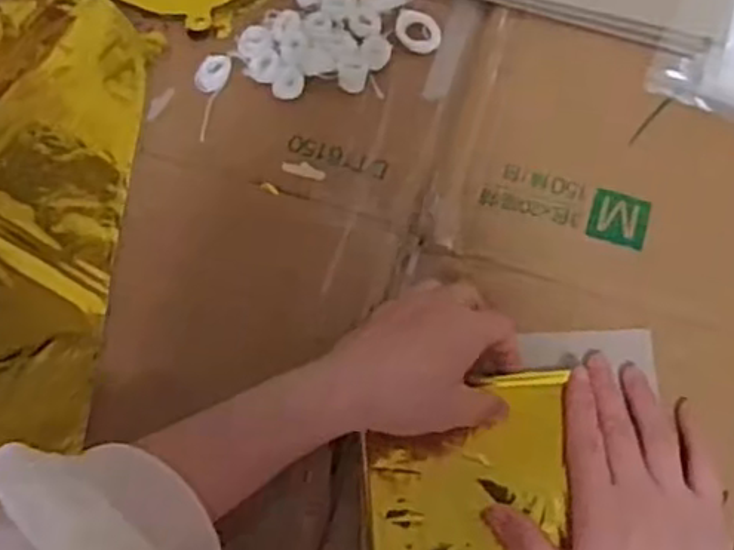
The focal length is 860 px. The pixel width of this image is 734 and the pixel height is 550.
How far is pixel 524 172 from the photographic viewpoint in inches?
20.97

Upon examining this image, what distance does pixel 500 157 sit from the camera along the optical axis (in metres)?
0.54

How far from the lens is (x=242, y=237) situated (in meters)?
0.52

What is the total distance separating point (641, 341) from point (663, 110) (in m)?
0.15

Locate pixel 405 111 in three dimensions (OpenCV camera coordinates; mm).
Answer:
(23, -102, 553)

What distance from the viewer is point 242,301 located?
0.51 m

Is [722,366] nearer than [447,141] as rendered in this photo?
Yes

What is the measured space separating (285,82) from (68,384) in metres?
0.23

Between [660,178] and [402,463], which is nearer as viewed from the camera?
[402,463]

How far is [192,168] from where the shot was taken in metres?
0.54

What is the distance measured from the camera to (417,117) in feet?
1.81

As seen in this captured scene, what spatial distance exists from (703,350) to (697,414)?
38mm

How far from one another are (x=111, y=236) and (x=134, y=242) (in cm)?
1.5

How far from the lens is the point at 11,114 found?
548 millimetres

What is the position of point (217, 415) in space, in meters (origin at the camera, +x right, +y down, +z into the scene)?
(-0.069, 0.065, 0.389)

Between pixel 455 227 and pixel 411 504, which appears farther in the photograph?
pixel 455 227

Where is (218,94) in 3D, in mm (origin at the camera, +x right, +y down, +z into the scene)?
(-96, -115, 556)

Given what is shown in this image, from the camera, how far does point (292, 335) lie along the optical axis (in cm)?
51.4

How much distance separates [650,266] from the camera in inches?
20.29

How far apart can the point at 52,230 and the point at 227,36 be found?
172mm

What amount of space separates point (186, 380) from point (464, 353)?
172 mm
